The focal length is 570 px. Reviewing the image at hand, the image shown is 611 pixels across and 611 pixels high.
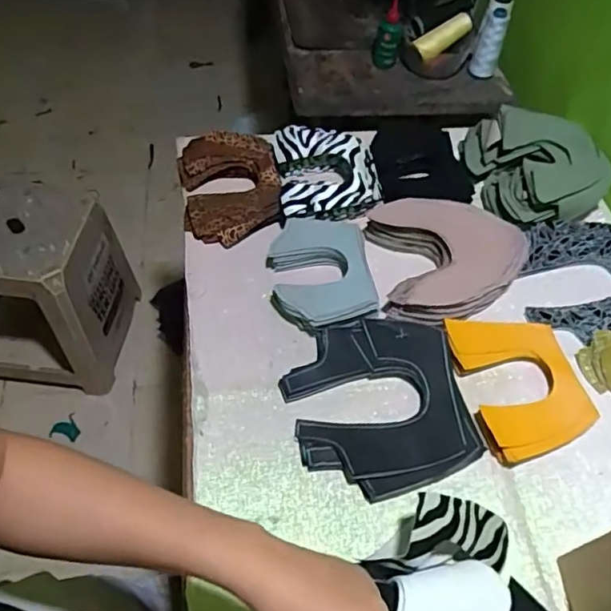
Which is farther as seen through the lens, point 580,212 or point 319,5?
point 319,5

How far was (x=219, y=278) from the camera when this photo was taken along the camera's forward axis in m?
0.717

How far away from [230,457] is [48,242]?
76.5cm

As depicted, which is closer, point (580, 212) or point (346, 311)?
point (346, 311)

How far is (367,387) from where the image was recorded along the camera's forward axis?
644 mm

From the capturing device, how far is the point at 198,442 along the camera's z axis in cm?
59.4

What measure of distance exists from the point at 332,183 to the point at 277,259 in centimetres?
13.6

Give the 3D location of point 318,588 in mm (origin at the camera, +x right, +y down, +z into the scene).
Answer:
(8, 170, 351)

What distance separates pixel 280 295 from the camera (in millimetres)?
668

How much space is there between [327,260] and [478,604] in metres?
0.402

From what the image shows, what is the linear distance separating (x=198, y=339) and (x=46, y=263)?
61.2 centimetres

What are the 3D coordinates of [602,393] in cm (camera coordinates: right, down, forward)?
(33.3, 9.9, 65.4)

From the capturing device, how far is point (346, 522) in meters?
0.555

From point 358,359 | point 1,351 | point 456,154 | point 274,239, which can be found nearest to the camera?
point 358,359

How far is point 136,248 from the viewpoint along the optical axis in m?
1.668

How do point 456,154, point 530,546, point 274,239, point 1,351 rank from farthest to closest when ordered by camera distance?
1. point 1,351
2. point 456,154
3. point 274,239
4. point 530,546

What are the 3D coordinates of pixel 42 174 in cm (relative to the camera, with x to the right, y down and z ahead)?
(-84.6, -42.1, 182.0)

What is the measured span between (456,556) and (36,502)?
36.8 centimetres

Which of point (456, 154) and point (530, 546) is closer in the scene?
point (530, 546)

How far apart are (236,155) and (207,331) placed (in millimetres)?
277

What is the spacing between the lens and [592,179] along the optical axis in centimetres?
76.8

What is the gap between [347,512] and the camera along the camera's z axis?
561 mm

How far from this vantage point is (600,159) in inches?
31.68
